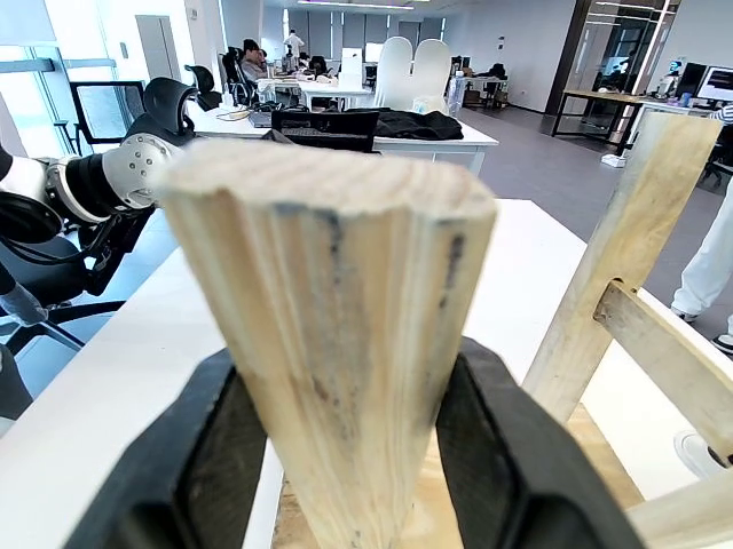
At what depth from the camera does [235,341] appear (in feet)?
0.217

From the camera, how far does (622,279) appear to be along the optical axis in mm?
177

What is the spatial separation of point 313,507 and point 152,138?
1.205 ft

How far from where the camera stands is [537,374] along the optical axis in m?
0.231

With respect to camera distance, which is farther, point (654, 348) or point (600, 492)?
point (654, 348)

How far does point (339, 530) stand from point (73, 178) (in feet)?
1.320

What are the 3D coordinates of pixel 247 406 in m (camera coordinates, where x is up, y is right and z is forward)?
(-0.022, -0.024, 0.073)

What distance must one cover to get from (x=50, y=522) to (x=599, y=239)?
0.370m

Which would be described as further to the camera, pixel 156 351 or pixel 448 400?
pixel 156 351

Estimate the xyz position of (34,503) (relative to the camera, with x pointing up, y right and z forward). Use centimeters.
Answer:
(-13.9, -22.6, 23.3)

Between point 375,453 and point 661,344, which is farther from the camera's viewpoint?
point 661,344

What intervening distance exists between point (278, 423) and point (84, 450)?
0.282 metres

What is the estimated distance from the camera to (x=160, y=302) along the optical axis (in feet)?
1.384

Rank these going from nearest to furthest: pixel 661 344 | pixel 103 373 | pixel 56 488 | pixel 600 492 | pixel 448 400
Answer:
1. pixel 600 492
2. pixel 448 400
3. pixel 661 344
4. pixel 56 488
5. pixel 103 373

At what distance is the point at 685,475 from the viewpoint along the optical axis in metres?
0.264

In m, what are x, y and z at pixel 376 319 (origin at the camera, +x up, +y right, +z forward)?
(-0.003, 0.003, 0.062)

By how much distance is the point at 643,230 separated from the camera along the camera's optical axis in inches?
6.39

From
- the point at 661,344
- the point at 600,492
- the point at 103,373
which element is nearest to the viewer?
the point at 600,492

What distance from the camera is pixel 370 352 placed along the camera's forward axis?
0.065 metres

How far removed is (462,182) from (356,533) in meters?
0.101

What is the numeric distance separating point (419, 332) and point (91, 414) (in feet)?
1.120

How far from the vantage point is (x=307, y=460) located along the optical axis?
0.282 ft

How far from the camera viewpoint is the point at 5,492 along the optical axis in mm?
240
